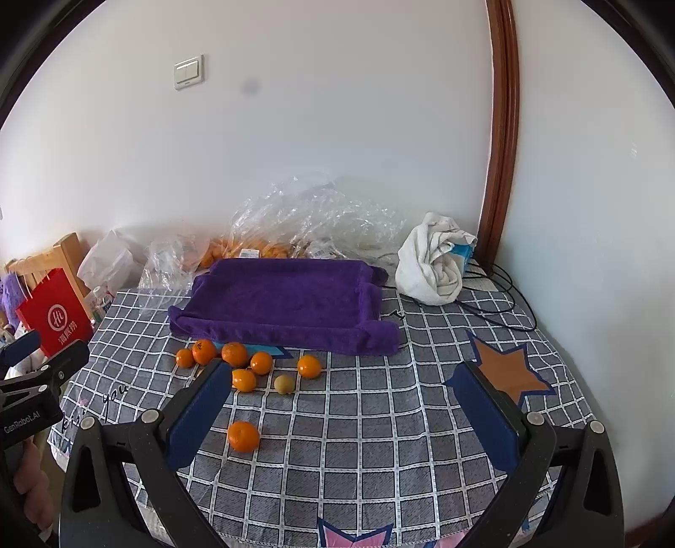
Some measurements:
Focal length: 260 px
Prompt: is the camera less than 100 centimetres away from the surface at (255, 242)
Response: Yes

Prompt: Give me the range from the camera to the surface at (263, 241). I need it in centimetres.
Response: The camera is 61.0 centimetres from the surface at (263, 241).

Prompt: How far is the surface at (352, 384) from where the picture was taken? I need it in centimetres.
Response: It's 34.4 centimetres away.

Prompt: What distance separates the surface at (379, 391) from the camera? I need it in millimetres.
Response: 336 millimetres, roughly.

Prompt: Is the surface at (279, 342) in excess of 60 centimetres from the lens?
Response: No

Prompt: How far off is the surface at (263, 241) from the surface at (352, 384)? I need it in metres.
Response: I get 0.417 metres.

